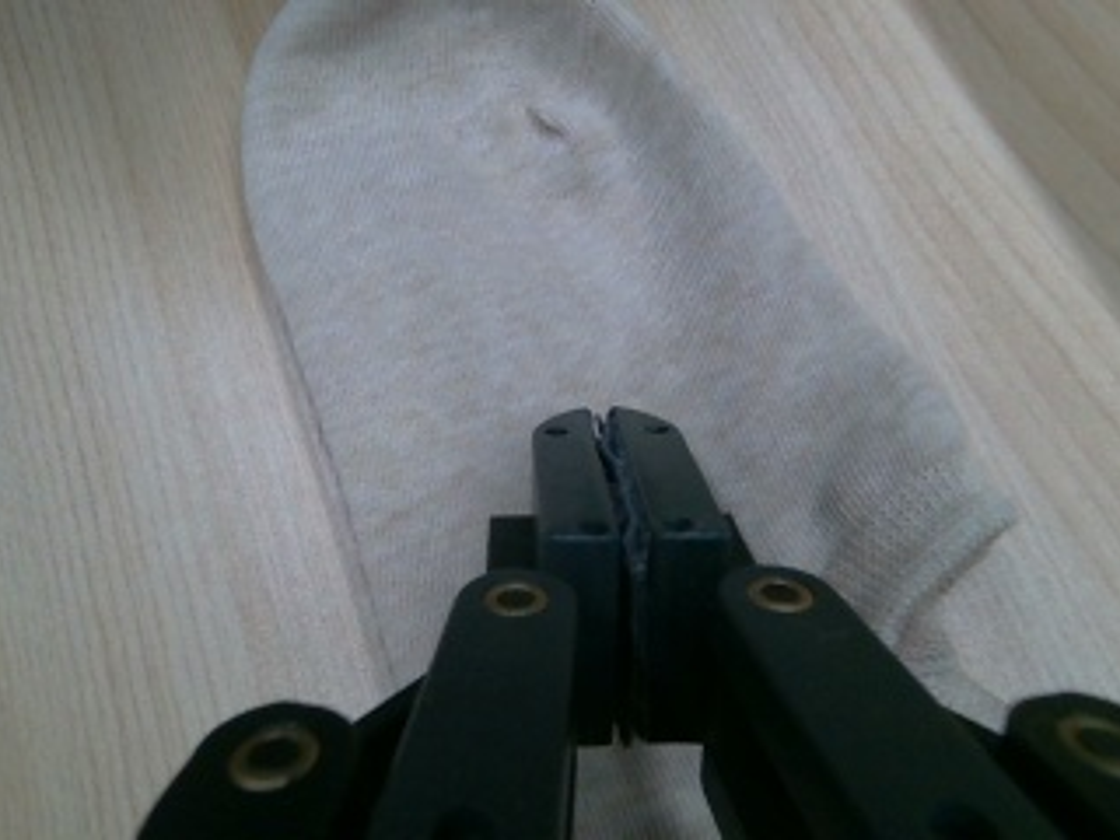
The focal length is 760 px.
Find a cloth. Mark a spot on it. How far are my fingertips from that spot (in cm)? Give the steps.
Where the fingertips would meet: at (594, 464), depth ≈ 11.2 cm
Cloth: at (537, 257), depth ≈ 12.7 cm
Forward = object depth - fingertip depth = 12.7 - 11.2 = 1.5 cm
Right of the fingertips ≈ -0.8 cm
Down from the fingertips ≈ -3.4 cm
Distance = sqrt(forward^2 + right^2 + down^2) = sqrt(1.5^2 + (-0.8)^2 + (-3.4)^2) = 3.8 cm
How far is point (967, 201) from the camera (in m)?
0.126
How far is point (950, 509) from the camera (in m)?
0.108
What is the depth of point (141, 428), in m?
0.122
